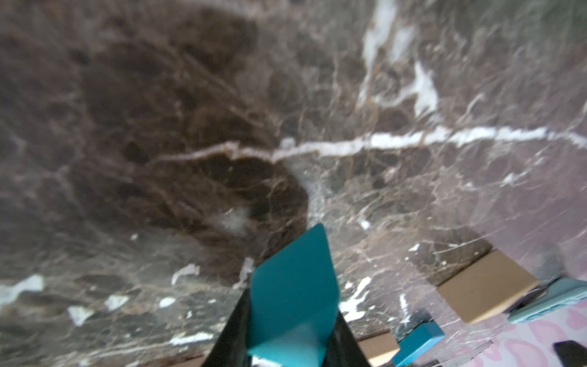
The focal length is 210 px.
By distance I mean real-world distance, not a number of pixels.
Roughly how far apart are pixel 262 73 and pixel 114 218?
0.059m

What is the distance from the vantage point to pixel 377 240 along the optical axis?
0.110m

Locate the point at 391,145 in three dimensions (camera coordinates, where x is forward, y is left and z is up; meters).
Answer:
(0.078, -0.040, 0.014)

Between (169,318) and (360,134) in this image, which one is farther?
(169,318)

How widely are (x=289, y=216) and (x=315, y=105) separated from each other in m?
0.040

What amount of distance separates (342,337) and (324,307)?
1.5 cm

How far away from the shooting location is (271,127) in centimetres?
6.1

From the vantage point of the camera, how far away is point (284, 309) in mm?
70

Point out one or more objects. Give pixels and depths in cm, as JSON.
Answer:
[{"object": "teal triangle", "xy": [294, 286], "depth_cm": 7.1}]

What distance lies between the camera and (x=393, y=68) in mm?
62

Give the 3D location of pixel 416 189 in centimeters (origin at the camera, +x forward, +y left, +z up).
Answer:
(9.7, -6.1, -0.3)

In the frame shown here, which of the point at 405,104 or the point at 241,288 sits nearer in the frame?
the point at 405,104

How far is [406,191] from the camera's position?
0.312 ft

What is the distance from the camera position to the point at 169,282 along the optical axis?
0.268 ft

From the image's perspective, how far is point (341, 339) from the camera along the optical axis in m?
0.068

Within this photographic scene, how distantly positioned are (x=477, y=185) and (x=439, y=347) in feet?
1.218

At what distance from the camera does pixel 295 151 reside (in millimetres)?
68

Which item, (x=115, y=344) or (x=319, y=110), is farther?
(x=115, y=344)
